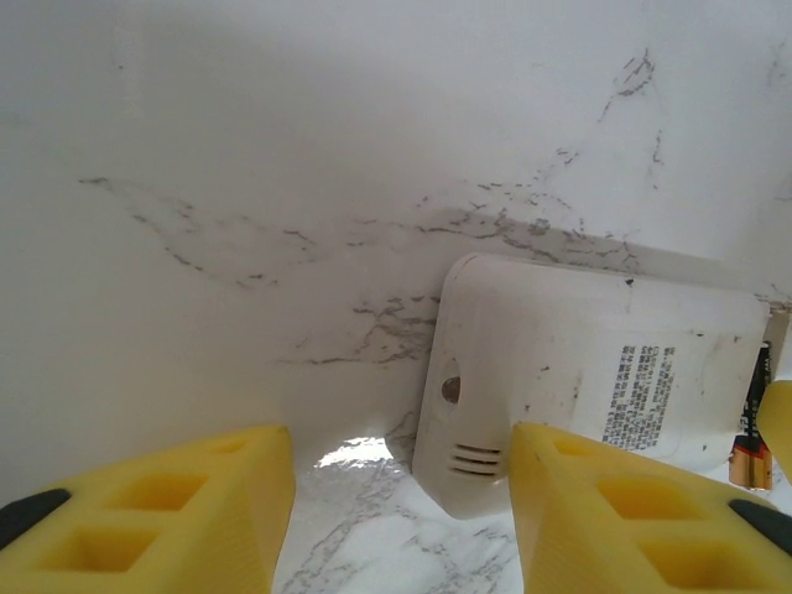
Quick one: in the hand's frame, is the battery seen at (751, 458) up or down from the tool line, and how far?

3.9 cm down

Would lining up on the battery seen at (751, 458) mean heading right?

Yes

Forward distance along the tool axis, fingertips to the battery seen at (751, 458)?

3.3 cm

